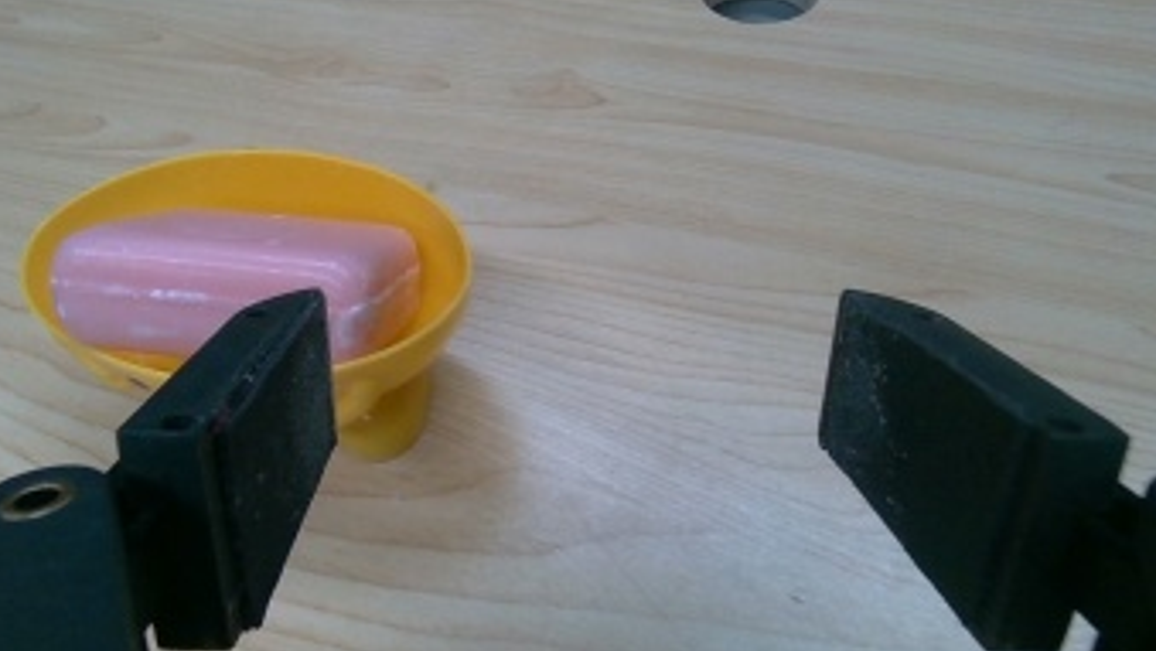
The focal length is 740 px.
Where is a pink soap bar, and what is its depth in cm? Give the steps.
Pixel: (158, 274)
Edge pixels: (52, 277), (417, 291)
Apparent size = √((417 - 52)² + (291 - 277)²) = 365 px
Real size ≈ 8.4 cm
Depth = focal length × real size / apparent size = 740 × 8.4 / 365 = 17.0 cm
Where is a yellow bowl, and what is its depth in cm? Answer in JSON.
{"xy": [305, 182], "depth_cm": 21.5}
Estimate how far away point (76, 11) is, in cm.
39.1
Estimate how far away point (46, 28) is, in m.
0.39
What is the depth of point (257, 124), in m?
0.31
